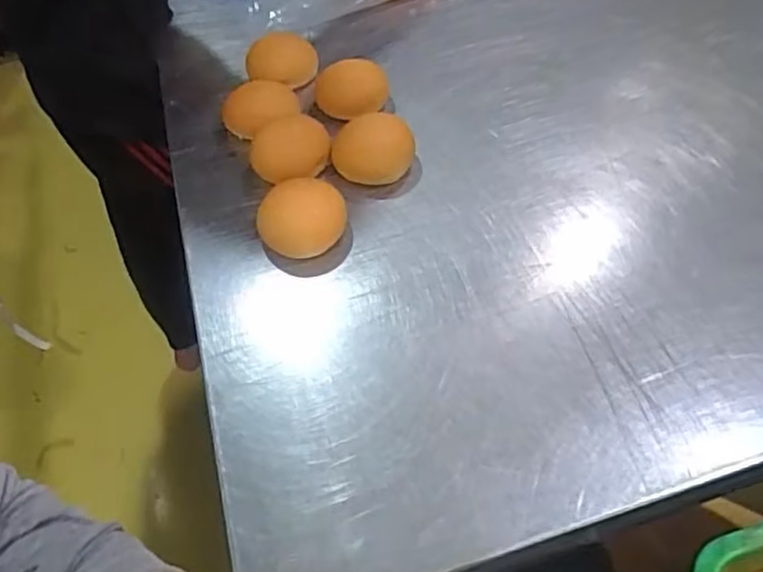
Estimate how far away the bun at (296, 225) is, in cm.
68.0
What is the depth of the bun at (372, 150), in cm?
75.1
